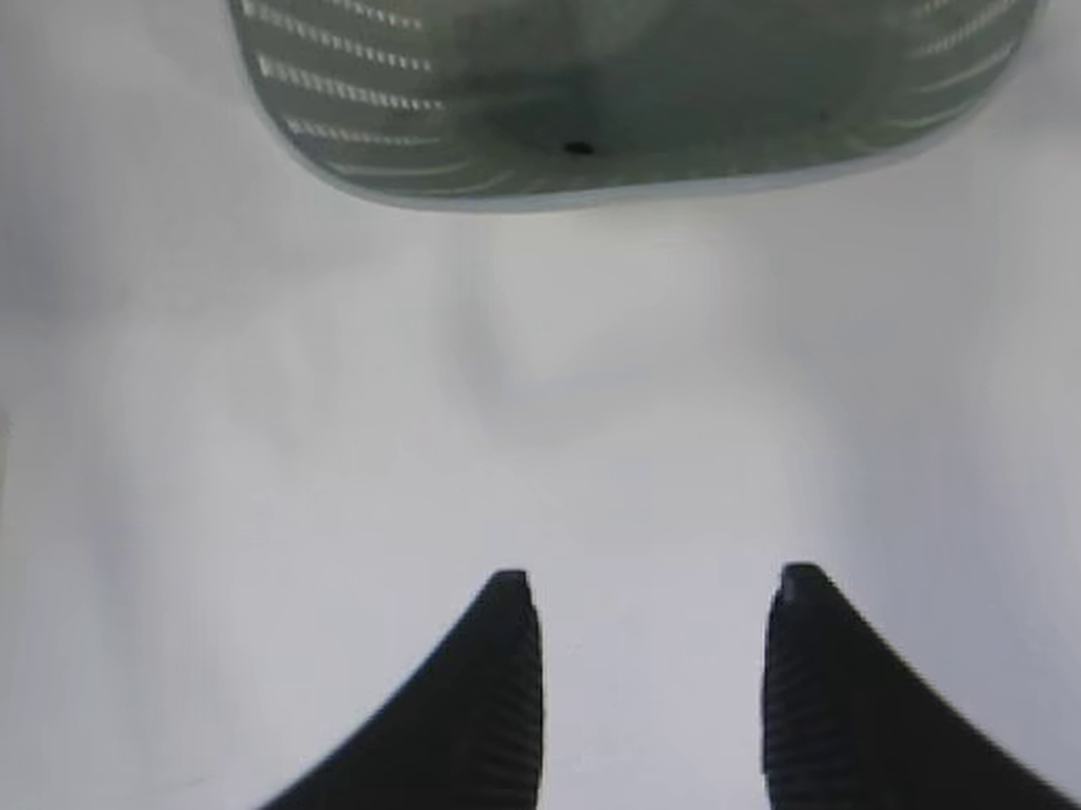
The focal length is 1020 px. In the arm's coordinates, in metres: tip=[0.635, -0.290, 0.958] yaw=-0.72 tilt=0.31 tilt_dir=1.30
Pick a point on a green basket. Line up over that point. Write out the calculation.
Green basket: pixel (438, 59)
Spot straight below the gripper: (716, 391)
Gap right in the image ≈ -0.074 m
Gap up in the image ≈ 0.087 m
Image right, in the arm's axes = (cos(yaw), sin(yaw)) = (cos(-0.72), sin(-0.72)) = (0.752, -0.659)
Image up, in the arm's axes = (-sin(yaw), cos(yaw)) = (0.659, 0.752)
Move = gap right × image right + gap up × image up = -0.074 × (0.752, -0.659) + 0.087 × (0.659, 0.752) = (0.002, 0.114) m
Target = tip + move = (0.635, -0.290) + (0.002, 0.114) = (0.637, -0.176) m
Distance to move = √(0.002² + 0.114²) = 0.114 m
Lined up before the move (within 0.02 m)? 0.114 ≥ 0.02, so no
